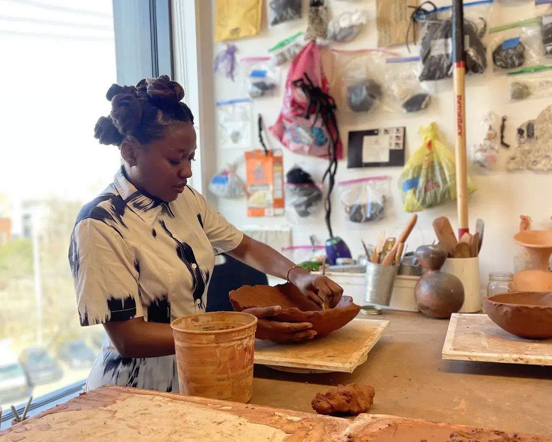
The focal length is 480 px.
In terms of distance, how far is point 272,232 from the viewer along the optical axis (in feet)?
9.27

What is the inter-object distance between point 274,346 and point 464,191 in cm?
132

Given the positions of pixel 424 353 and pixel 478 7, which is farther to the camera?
pixel 478 7

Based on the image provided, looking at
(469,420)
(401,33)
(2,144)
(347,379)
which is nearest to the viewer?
(469,420)

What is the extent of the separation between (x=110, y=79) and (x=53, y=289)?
1.09 meters

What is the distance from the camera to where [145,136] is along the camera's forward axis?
1.36 metres

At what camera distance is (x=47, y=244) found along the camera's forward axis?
7.25 feet

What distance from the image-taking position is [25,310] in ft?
6.79

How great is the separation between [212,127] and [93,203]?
1771 mm

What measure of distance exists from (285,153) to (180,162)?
4.70 ft

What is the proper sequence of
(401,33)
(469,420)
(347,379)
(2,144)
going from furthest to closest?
(401,33)
(2,144)
(347,379)
(469,420)

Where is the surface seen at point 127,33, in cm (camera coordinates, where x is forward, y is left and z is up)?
(263, 81, 102)

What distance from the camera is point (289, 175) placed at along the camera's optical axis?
2725 millimetres

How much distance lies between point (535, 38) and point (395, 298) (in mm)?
1347

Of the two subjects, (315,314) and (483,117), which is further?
(483,117)

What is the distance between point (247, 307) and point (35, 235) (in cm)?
129

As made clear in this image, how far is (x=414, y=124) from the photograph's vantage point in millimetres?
2443

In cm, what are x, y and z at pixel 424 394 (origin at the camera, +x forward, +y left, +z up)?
(103, -32, -37)

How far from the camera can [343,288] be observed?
6.82 ft

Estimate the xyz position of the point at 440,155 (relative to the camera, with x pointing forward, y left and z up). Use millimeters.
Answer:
(2303, -787, 314)

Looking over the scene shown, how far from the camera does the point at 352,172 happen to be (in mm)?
2602

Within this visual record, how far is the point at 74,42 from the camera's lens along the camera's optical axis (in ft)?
7.30

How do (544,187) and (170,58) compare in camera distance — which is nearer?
(544,187)
